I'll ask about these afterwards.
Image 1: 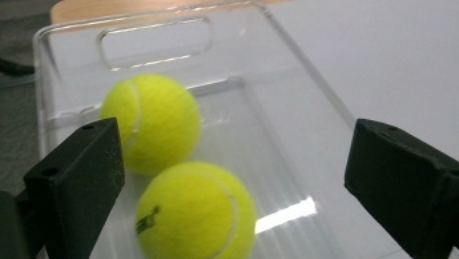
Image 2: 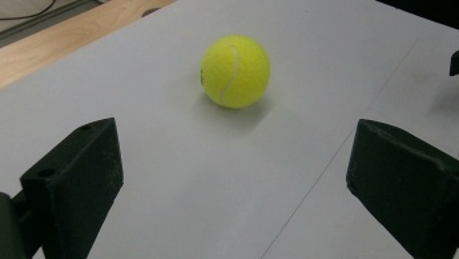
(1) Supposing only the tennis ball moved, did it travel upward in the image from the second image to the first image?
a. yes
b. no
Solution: b.
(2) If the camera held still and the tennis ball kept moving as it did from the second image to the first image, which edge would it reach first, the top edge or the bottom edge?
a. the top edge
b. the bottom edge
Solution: b.
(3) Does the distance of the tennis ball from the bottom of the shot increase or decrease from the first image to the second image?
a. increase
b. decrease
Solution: a.
